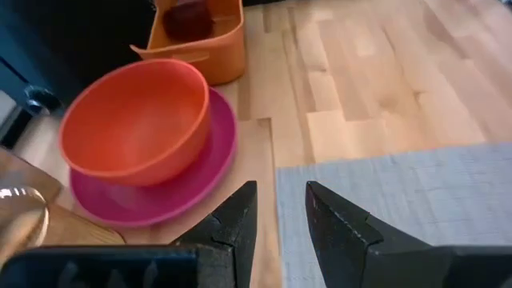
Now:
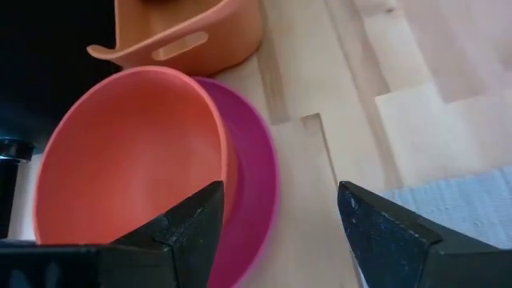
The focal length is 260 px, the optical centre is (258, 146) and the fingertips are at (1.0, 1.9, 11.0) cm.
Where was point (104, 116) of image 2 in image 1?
[129, 85]
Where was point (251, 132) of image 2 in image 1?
[223, 118]
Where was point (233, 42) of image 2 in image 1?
[225, 66]
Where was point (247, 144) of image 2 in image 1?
[219, 125]
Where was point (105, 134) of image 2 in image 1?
[124, 97]
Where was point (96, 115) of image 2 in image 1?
[124, 82]
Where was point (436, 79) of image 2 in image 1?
[343, 108]
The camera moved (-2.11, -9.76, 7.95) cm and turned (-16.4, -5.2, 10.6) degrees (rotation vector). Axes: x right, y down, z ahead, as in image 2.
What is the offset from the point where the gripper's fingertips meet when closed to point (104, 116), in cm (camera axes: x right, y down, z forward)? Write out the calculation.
Match in image 1: (129, 85)
Lens distortion: small
Without the rotation = (129, 85) rotated by (16.4, 5.2, -10.6) degrees = (130, 29)
Shift in y = 29 − 116 = -87 px
Pixels from centre = 29 − 146 = -117 px
Depth = (focal length × move down − pixels from centre × move ahead) / shift = (260 × (-9.76) − (-117) × 7.95) / (-87) = (-2537.6 − (-930.15)) / (-87) = -1607.45 / (-87) = 18.5 cm
Right of the camera = (x − centre x) × depth / focal length = (104 − 258) × 18.5 / 260 = -11.0 cm
Down from the camera = (y − centre y) × depth / focal length = (116 − 146) × 18.5 / 260 = -2.1 cm
From the fingertips = (right, down, depth) − fingertips = (-11.0, -2.1, 18.5) − (1.0, 1.9, 11.0) = (-12.0, -4.0, 7.5) cm
Between the fingers? no
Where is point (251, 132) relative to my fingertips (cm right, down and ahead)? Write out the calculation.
Match in image 1: (223, 118)
Lens distortion: small
Without the rotation = (223, 118) rotated by (16.4, 5.2, -10.6) degrees = (233, 45)
Shift in y = 45 − 132 = -87 px
Pixels from centre = 45 − 146 = -101 px
Depth = (focal length × move down − pixels from centre × move ahead) / shift = (260 × (-9.76) − (-101) × 7.95) / (-87) = (-2537.6 − (-802.95)) / (-87) = -1734.65 / (-87) = 19.9 cm
Right of the camera = (x − centre x) × depth / focal length = (251 − 258) × 19.9 / 260 = -0.5 cm
Down from the camera = (y − centre y) × depth / focal length = (132 − 146) × 19.9 / 260 = -1.1 cm
From the fingertips = (right, down, depth) − fingertips = (-0.5, -1.1, 19.9) − (1.0, 1.9, 11.0) = (-1.5, -3.0, 8.9) cm
Between the fingers? no
